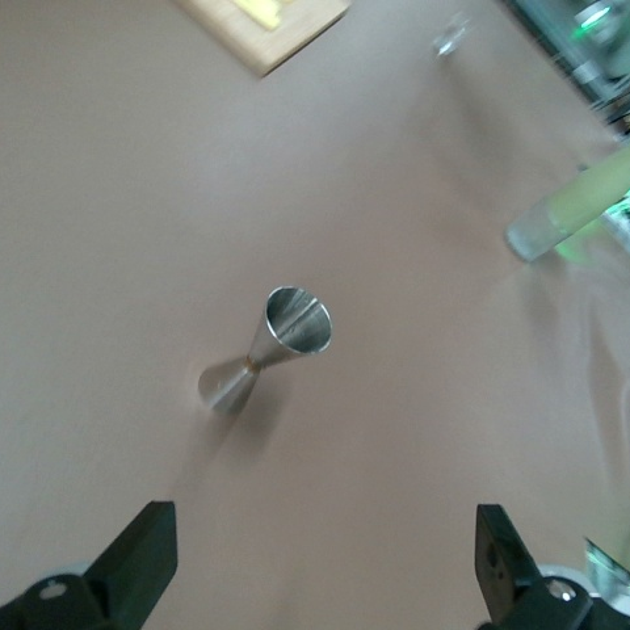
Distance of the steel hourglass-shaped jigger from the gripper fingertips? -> 182 millimeters
